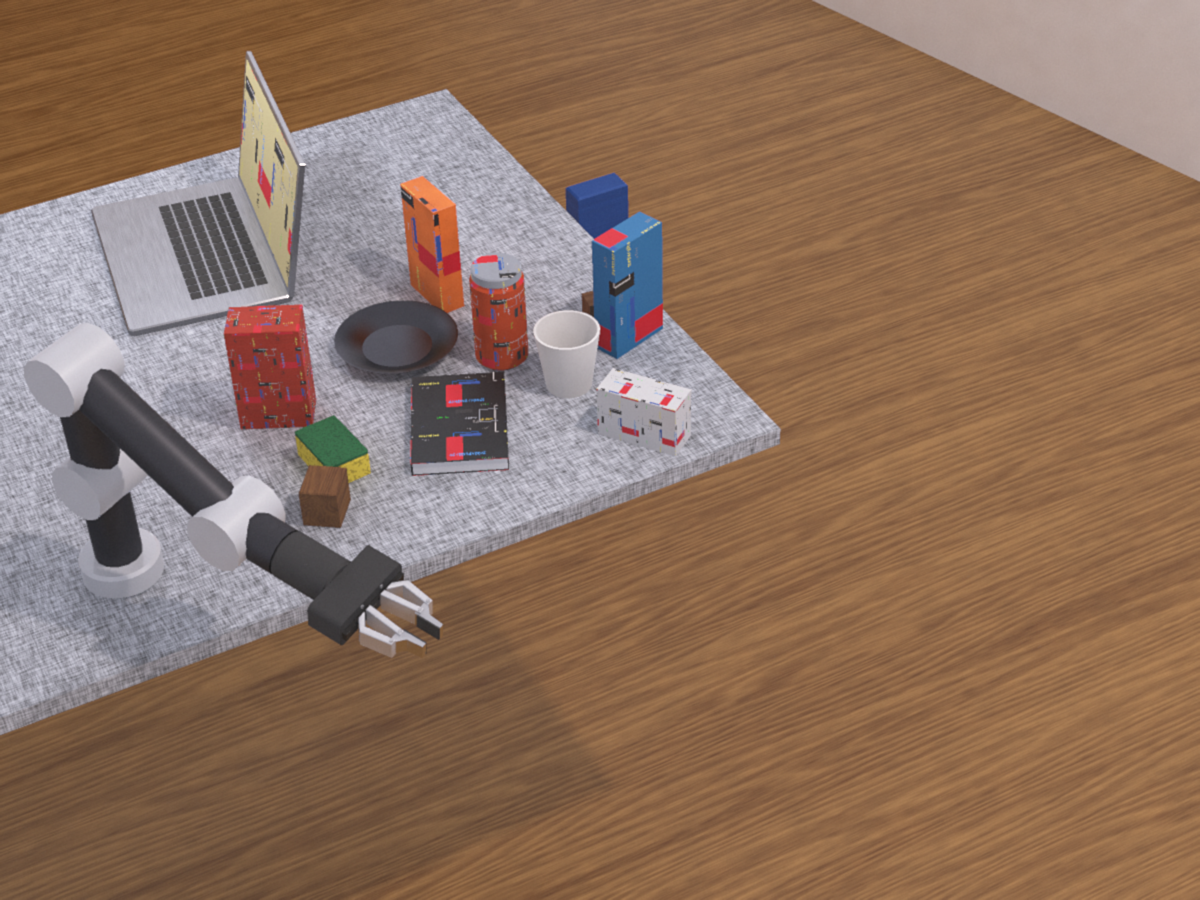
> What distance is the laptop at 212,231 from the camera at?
~3.00 metres
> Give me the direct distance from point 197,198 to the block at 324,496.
~0.80 metres
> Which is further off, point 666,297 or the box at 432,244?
point 666,297
